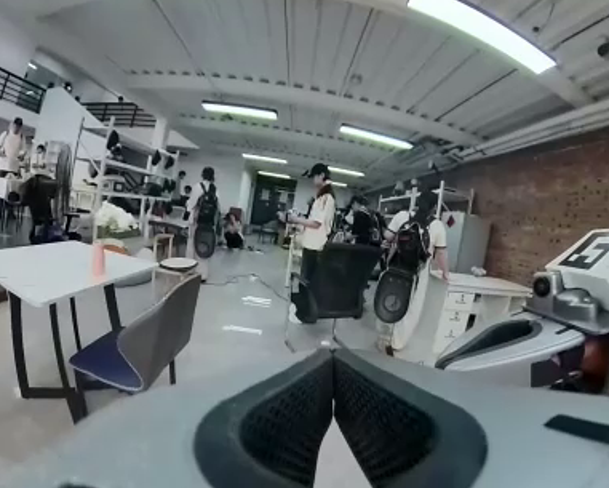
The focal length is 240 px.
- Which one is closer to the lens, the point at x=451, y=332 or the point at x=152, y=66, in this image?
- The point at x=451, y=332 is the nearer one.
- Which is nearer in depth, the point at x=384, y=127 or the point at x=515, y=244?
- The point at x=515, y=244, I think.
- Looking at this photo, what's the depth of the point at x=453, y=173?
- I'd estimate 3.90 m.
- what depth is the point at x=136, y=253 at
- Close to 2.96 m.
- What is the depth value of the point at x=309, y=132?
- The camera is 4.64 m from the point at x=309, y=132.
- Say how far the point at x=309, y=132 is from the point at x=136, y=253.
- Looks like 3.78 m.
